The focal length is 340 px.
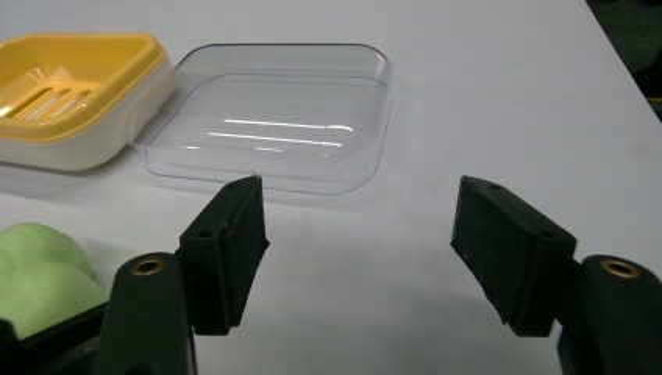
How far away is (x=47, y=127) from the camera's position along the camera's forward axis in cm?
15.6

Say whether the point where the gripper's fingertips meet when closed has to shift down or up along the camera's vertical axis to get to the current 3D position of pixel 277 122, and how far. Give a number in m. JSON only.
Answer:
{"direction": "up", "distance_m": 0.043}

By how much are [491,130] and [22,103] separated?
11.56 inches

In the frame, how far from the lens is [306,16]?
277 millimetres

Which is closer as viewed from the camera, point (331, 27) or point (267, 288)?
point (267, 288)

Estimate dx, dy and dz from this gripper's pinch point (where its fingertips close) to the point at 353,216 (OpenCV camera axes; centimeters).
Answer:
(0.1, 0.6, 3.3)

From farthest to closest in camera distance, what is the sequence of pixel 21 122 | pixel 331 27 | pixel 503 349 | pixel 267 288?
pixel 331 27 > pixel 21 122 > pixel 267 288 > pixel 503 349

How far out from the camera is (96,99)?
16.5 centimetres

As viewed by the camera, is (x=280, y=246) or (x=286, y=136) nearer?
(x=280, y=246)

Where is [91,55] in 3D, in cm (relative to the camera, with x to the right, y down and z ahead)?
(-16.1, -8.9, 22.7)

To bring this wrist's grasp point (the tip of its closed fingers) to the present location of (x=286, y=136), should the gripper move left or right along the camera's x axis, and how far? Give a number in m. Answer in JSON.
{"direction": "left", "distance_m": 0.032}

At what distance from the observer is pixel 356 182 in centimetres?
15.6

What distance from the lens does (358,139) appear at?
17.3 cm

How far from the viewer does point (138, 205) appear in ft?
0.533

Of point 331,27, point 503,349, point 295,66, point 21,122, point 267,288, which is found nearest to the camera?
point 503,349

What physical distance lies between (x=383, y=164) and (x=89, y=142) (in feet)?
0.476

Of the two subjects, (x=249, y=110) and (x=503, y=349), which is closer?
(x=503, y=349)

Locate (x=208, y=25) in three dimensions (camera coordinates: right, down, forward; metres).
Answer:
(-0.103, -0.137, 0.286)

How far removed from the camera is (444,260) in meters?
0.128

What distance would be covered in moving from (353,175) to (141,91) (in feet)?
0.417

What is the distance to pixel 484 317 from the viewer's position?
11.3 centimetres

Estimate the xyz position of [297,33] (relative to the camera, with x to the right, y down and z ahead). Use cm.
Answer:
(-2.5, -11.7, 25.9)

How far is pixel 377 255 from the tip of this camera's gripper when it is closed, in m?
0.030

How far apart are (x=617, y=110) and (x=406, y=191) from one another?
0.393 ft

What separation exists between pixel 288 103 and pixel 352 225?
9.4 cm

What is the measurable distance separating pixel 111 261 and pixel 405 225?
4.90 inches

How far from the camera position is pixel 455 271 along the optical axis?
0.125m
